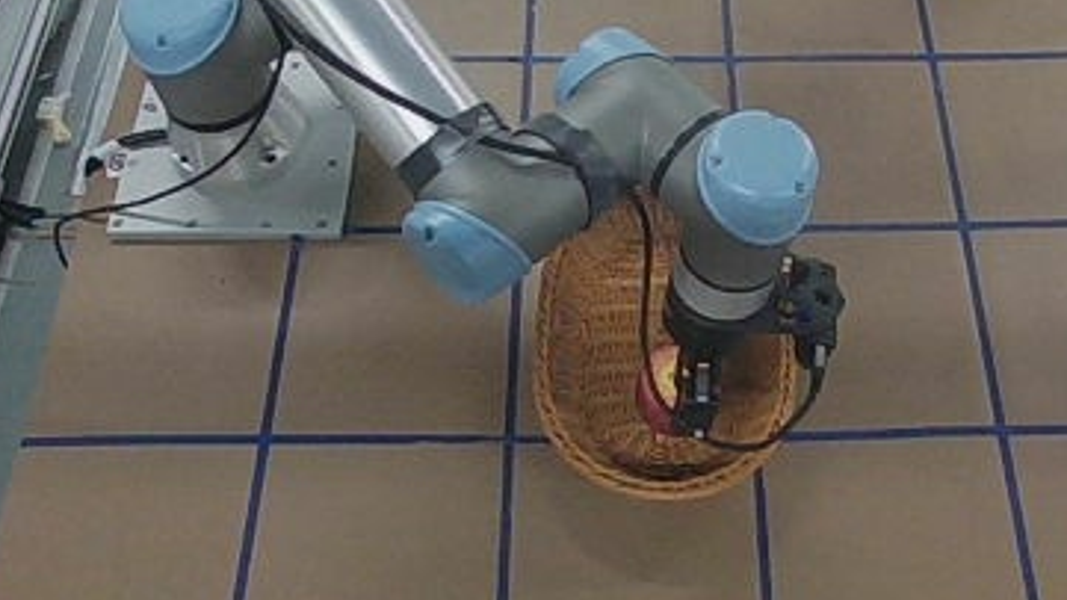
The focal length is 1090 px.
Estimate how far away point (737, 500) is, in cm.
102.8
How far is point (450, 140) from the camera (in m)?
0.673
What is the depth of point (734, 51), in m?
1.300
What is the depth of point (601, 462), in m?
0.981
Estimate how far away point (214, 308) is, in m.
1.134
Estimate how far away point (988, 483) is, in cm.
103.3
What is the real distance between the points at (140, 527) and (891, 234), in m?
0.804
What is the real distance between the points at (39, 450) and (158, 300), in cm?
18.4
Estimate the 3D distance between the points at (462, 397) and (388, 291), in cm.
15.1
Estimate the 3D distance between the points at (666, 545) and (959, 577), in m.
0.267
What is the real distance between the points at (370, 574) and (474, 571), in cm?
9.4
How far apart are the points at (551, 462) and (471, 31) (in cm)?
56.5
